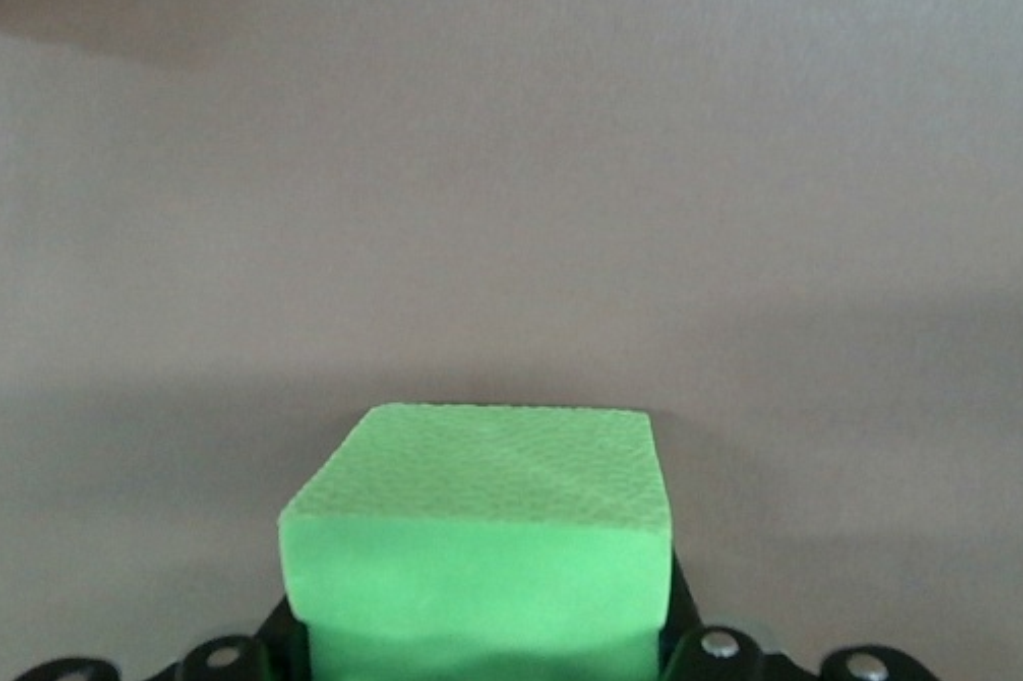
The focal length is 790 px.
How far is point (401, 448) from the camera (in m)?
0.150
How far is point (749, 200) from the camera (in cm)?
17.5
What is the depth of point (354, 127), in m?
0.179
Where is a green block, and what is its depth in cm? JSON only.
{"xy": [478, 551], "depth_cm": 11.9}
